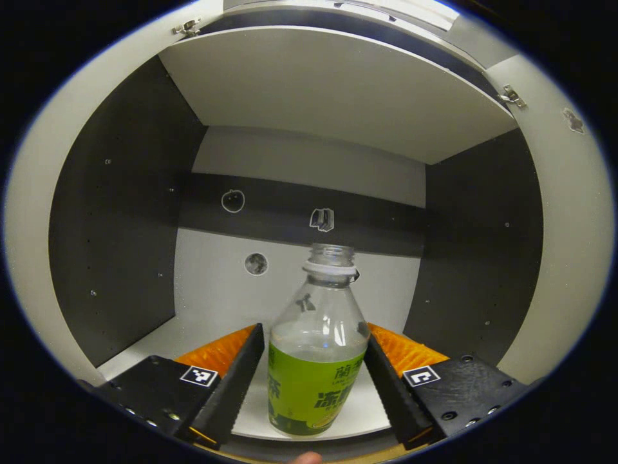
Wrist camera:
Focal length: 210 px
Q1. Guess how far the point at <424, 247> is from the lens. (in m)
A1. 0.367 m

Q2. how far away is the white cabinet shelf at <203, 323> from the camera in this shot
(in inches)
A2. 12.6 in

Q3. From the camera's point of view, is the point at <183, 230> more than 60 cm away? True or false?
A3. false

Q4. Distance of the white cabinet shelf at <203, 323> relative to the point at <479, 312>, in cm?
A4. 45.8 cm

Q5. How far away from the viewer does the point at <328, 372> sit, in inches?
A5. 3.3 in

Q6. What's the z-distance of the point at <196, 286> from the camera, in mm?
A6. 319 mm

